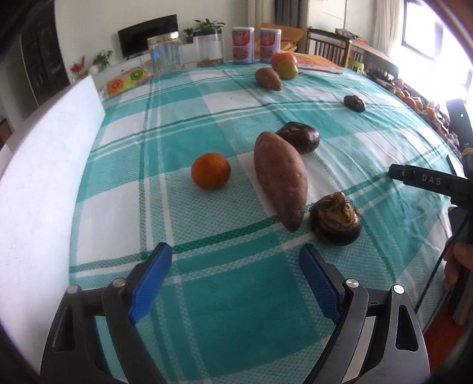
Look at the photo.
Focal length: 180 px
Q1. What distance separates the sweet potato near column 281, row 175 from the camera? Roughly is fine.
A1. 13 centimetres from the camera.

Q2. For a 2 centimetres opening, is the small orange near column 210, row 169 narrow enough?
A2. no

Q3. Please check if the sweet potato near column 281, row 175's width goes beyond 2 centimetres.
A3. yes

